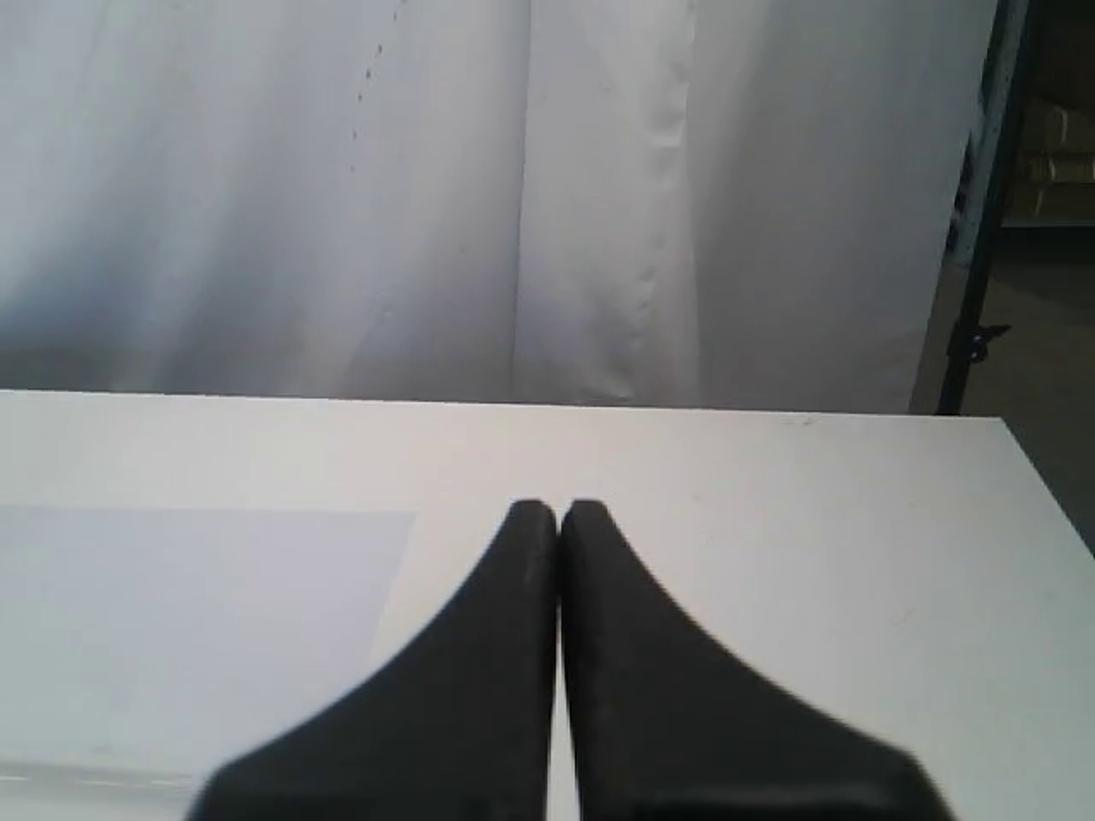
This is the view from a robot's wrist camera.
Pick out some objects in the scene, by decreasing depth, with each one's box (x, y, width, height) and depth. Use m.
1. black metal pole: [936, 0, 111, 416]; 0.914 m
2. white curtain: [0, 0, 994, 410]; 0.812 m

